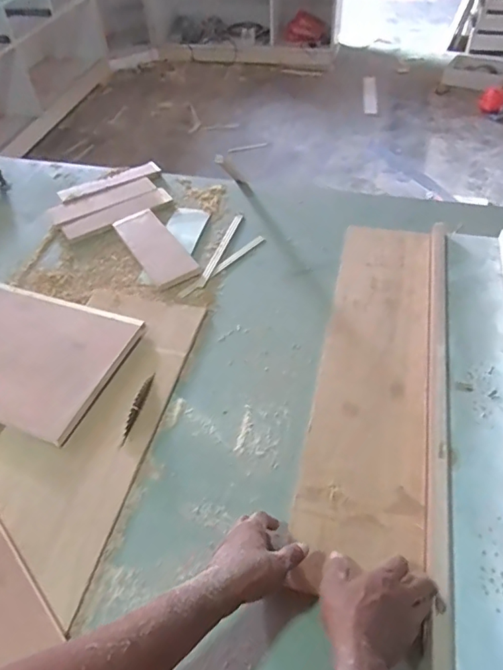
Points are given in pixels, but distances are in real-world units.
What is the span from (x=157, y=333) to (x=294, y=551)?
47.2cm

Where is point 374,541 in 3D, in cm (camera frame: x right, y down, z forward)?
(15.8, 26.4, 62.0)

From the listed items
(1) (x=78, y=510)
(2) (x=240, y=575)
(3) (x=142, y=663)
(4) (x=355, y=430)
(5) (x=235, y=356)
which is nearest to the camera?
(3) (x=142, y=663)

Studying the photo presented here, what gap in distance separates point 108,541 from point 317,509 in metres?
0.280

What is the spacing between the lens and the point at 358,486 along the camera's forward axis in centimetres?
67.3

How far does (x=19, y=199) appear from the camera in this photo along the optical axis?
4.060ft

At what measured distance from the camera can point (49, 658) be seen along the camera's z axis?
0.356 m

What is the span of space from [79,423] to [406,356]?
0.543 m

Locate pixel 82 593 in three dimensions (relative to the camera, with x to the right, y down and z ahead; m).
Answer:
(-0.209, 0.319, 0.598)

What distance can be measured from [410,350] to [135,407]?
467mm

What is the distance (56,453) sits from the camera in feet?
2.370

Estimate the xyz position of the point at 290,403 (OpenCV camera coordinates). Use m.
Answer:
(0.063, 0.110, 0.776)

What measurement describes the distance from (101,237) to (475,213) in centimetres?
85.6

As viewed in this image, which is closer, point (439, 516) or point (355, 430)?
point (439, 516)

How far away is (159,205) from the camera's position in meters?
1.164

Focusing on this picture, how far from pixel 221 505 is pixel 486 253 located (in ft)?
2.336

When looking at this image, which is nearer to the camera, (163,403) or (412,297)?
(163,403)

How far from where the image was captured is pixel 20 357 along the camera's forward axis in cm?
86.2

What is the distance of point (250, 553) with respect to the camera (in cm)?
49.4

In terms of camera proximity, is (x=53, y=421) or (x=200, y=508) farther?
(x=53, y=421)

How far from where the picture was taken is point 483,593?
56.6 cm

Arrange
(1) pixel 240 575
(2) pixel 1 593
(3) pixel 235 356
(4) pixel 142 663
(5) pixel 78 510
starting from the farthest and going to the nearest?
(3) pixel 235 356 > (5) pixel 78 510 > (2) pixel 1 593 > (1) pixel 240 575 > (4) pixel 142 663

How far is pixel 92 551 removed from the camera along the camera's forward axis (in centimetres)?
62.9
